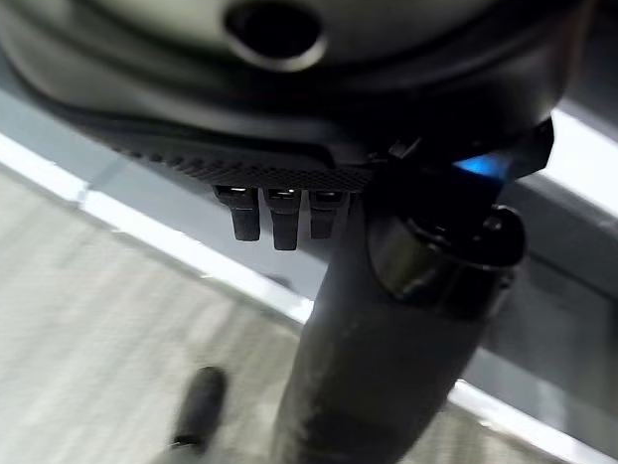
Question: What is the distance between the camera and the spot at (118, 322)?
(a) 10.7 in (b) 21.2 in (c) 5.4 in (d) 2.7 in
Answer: b

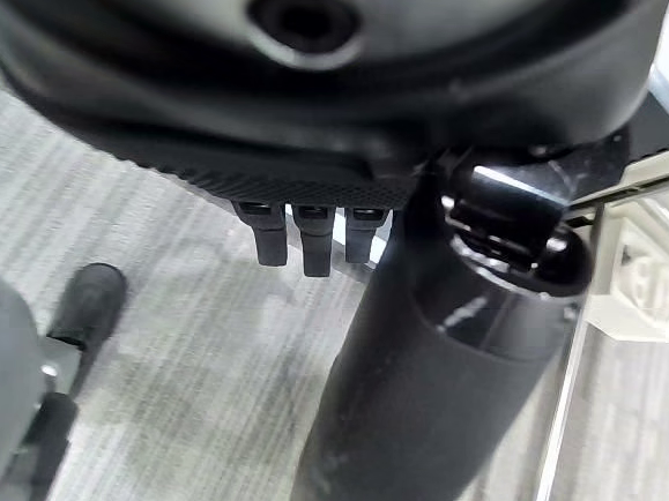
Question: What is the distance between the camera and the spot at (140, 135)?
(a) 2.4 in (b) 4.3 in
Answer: a

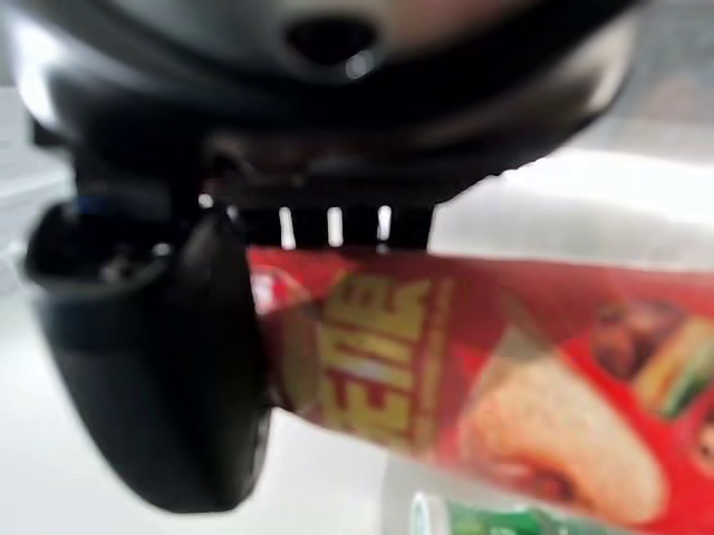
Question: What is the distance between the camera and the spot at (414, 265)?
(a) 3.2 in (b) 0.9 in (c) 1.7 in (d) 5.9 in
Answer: a

